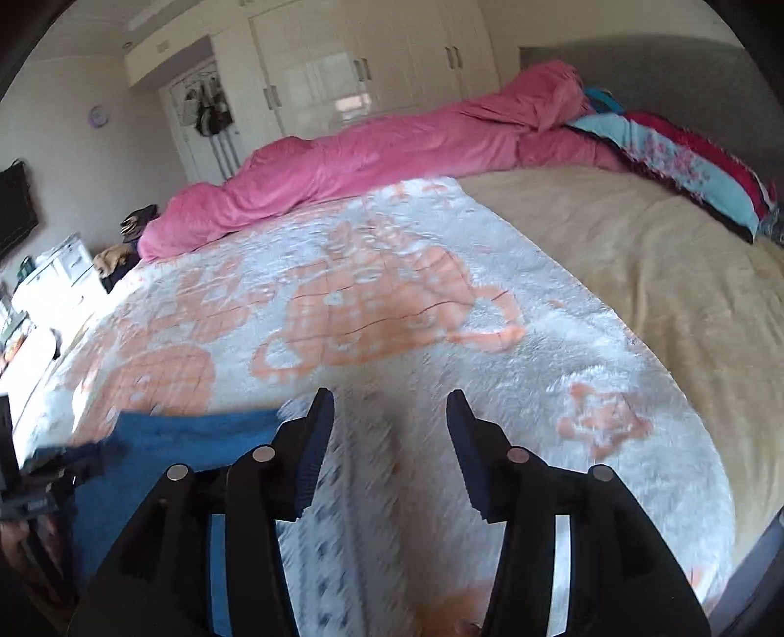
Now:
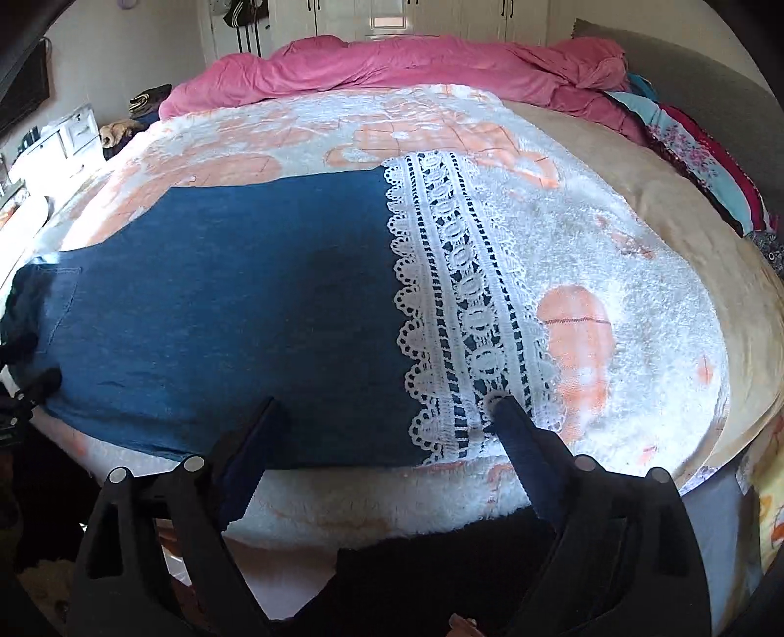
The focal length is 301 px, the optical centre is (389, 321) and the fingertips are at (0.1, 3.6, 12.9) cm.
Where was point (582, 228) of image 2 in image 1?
[541, 441]
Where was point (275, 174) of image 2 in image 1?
[208, 391]
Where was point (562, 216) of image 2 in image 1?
[516, 424]
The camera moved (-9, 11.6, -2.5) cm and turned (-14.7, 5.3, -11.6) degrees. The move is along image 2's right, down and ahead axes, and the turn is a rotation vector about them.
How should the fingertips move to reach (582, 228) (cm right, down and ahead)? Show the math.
In image 1: (541, 441)
Lens distortion: too large to triangulate
Depth by eye ≈ 19.3 cm
Right of the camera ≈ 15.1 cm
Down from the camera ≈ -7.3 cm
From the fingertips = (right, down, depth) - fingertips = (15.1, -7.3, 19.3) - (0.1, 3.6, 12.9) = (15.0, -10.9, 6.4) cm
Between the fingers? no
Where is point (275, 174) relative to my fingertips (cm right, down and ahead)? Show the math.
In image 1: (208, 391)
Lens distortion: too large to triangulate
Depth by eye ≈ 26.9 cm
Right of the camera ≈ -11.8 cm
Down from the camera ≈ -15.2 cm
From the fingertips = (right, down, depth) - fingertips = (-11.8, -15.2, 26.9) - (0.1, 3.6, 12.9) = (-11.9, -18.8, 14.0) cm
Between the fingers? no
